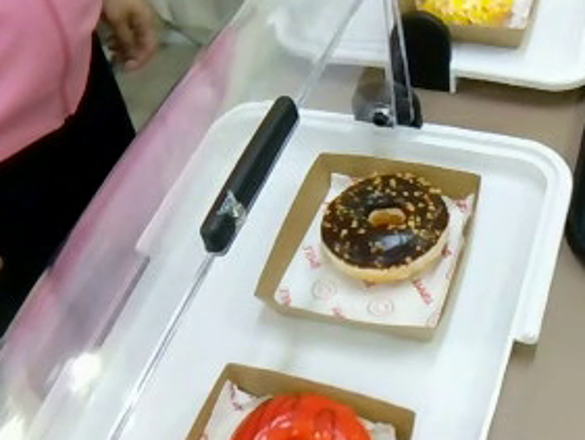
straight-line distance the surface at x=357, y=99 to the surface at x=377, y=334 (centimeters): 20.2
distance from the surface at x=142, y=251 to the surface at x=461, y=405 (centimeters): 23.6
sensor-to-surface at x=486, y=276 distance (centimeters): 52.7
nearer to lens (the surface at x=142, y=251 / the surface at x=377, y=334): surface at x=142, y=251
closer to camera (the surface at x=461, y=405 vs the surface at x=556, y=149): surface at x=461, y=405
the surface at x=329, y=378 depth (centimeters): 49.6
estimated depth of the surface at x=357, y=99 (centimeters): 60.9
